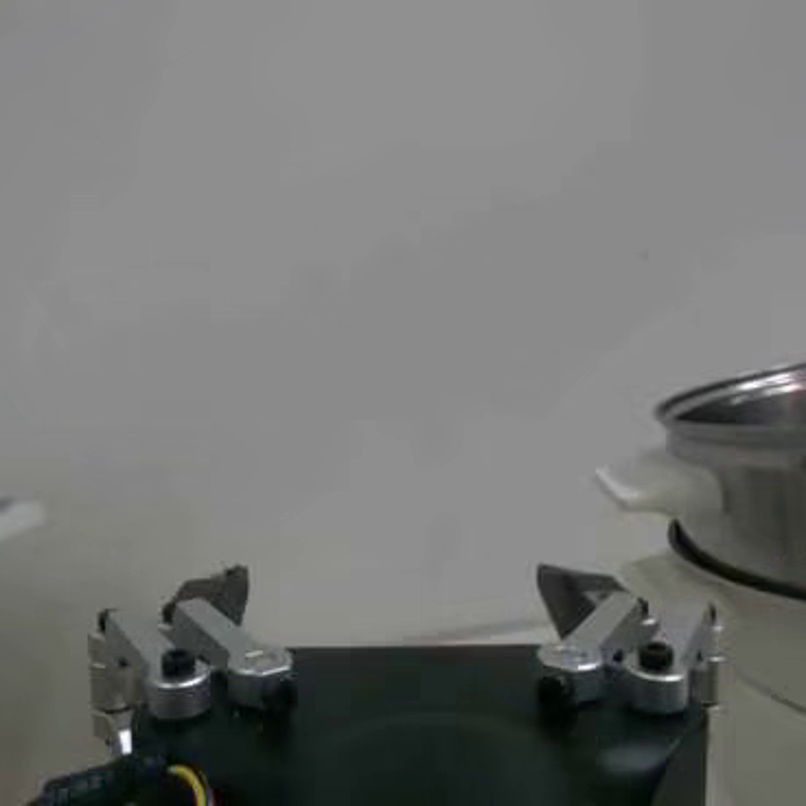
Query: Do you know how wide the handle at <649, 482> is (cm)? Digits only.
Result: 5.7
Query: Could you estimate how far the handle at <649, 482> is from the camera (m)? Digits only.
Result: 0.352
